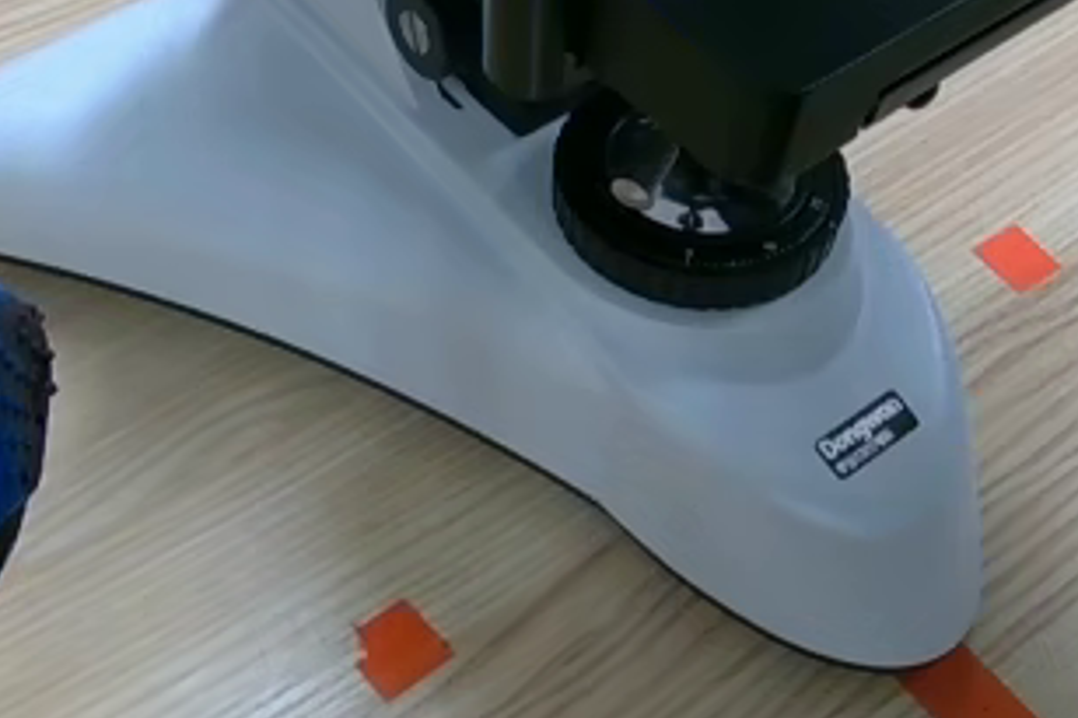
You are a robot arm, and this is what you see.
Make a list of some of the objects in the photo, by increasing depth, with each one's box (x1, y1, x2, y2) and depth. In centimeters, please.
- orange tape square: [357, 599, 452, 700], 32.3 cm
- orange tape square: [976, 224, 1060, 294], 40.4 cm

